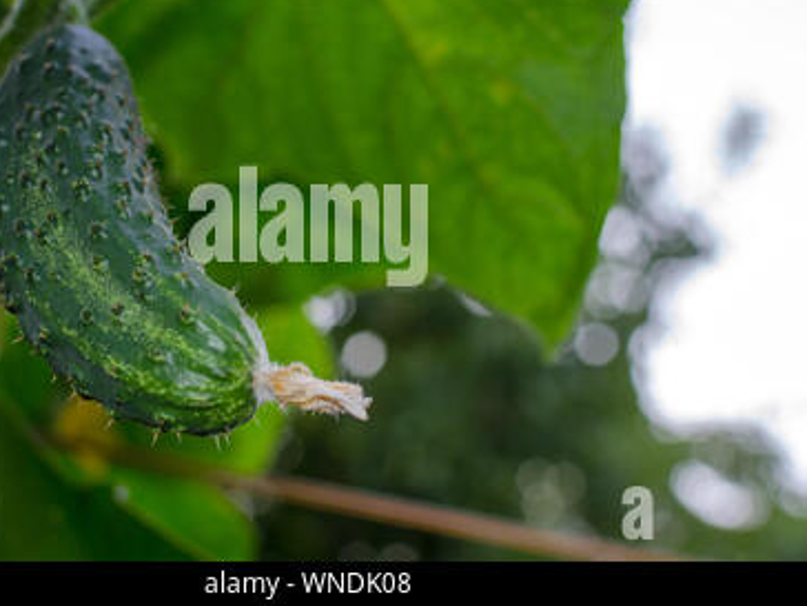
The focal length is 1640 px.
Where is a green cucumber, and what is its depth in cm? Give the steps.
Position in the image: (116, 251)
Endpoints: (5, 78), (227, 429)
Size in the image = sqrt((227 - 5)^2 + (429 - 78)^2) = 415 px
Real size: about 8.7 cm
Distance from the camera = focal length * real size / size in the image = 1640 * 8.7 / 415 = 34.4 cm
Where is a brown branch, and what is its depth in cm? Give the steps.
Position in the image: (375, 507)
Endpoints: (47, 440), (677, 556)
Size in the image = sqrt((677 - 47)^2 + (556 - 440)^2) = 641 px
Real size: about 18.5 cm
Distance from the camera = focal length * real size / size in the image = 1640 * 18.5 / 641 = 47.3 cm
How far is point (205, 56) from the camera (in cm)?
53.5
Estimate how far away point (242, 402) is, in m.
0.338
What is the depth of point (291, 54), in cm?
53.1
